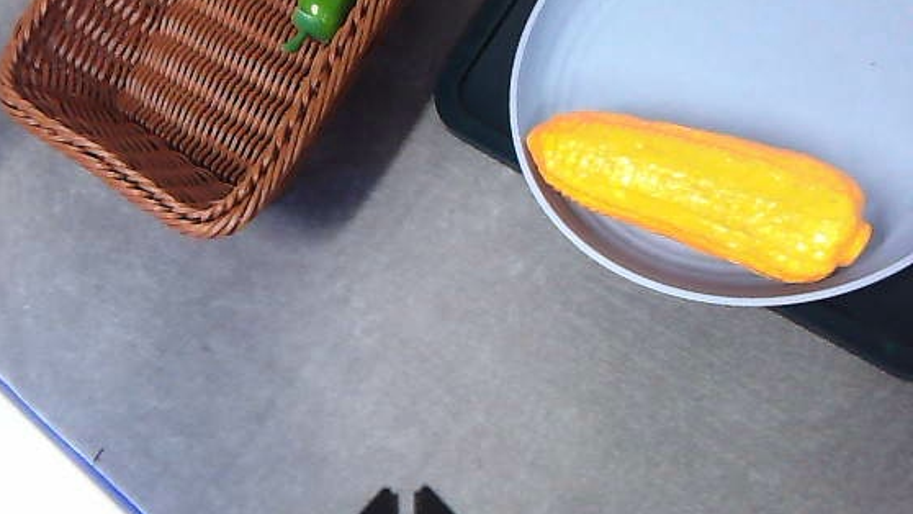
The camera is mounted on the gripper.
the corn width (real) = 44 mm.
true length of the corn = 135 mm.
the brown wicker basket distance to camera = 428 mm.
